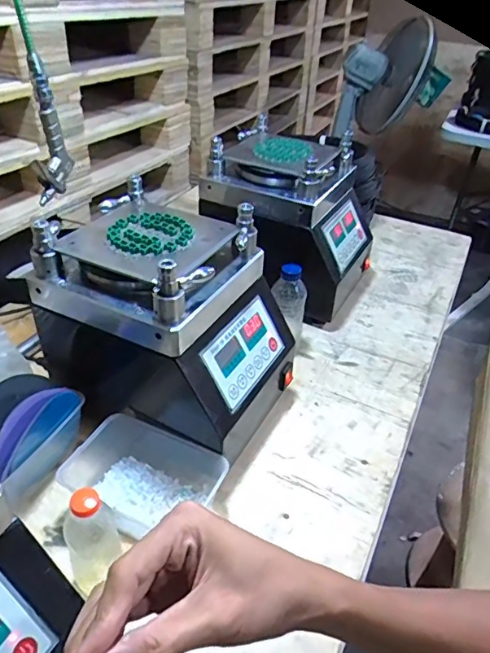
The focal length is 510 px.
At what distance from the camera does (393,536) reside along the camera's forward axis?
149.8cm

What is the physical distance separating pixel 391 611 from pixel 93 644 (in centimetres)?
18.0

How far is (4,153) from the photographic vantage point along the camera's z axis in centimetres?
107.6

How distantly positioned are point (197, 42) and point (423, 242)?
908 millimetres

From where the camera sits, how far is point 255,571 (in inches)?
11.01

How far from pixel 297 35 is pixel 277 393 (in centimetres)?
229.8

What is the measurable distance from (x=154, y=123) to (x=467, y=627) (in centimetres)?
147.3

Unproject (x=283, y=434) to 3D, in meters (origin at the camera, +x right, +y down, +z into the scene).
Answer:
(0.057, 0.159, 0.744)

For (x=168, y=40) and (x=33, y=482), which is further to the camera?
(x=168, y=40)

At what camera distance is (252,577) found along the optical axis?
0.277m

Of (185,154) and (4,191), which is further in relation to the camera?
(185,154)

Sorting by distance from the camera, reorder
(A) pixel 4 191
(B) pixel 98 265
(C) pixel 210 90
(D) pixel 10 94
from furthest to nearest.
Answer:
(C) pixel 210 90, (A) pixel 4 191, (D) pixel 10 94, (B) pixel 98 265

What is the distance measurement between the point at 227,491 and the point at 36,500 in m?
0.242

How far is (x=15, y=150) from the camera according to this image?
108.5 cm

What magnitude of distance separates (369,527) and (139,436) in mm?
311

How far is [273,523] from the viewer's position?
62.5cm

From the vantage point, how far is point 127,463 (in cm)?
66.2

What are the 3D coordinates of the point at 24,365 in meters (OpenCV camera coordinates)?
(-0.299, 0.053, 0.684)

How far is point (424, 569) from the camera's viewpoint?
129.0 cm

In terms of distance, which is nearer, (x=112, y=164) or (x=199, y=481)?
(x=199, y=481)

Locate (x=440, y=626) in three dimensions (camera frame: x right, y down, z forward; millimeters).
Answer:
(125, 191, 322)

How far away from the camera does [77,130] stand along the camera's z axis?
3.948 ft

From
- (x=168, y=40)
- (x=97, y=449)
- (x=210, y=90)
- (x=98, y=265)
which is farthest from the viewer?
(x=210, y=90)
